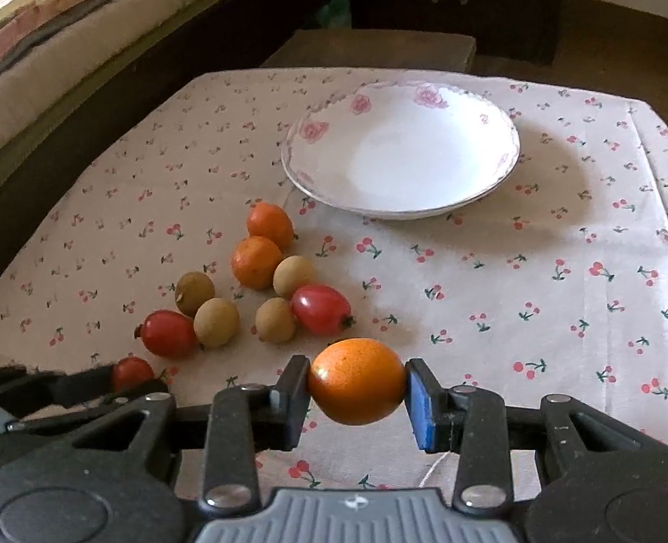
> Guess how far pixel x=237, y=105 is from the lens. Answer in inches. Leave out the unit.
18
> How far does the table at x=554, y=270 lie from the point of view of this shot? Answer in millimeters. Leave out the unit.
259
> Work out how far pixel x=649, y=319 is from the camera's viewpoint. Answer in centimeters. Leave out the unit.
22
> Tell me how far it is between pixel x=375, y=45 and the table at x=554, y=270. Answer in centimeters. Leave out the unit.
43
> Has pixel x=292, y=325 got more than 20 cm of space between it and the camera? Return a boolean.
true
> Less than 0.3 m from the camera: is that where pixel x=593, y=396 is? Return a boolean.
true
